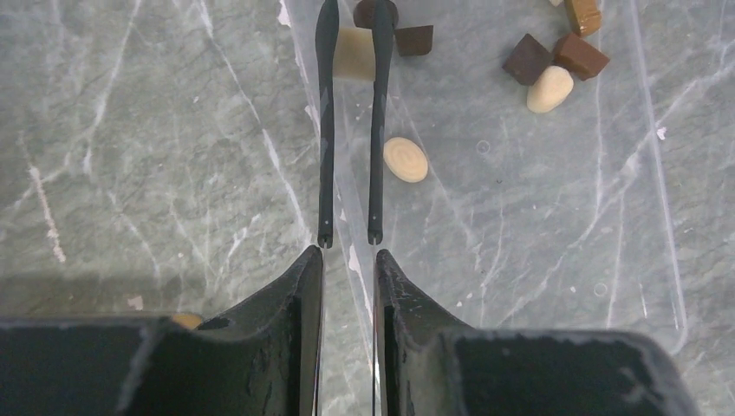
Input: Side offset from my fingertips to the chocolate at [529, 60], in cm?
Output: 12 cm right
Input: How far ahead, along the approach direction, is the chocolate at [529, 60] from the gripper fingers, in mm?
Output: 174 mm
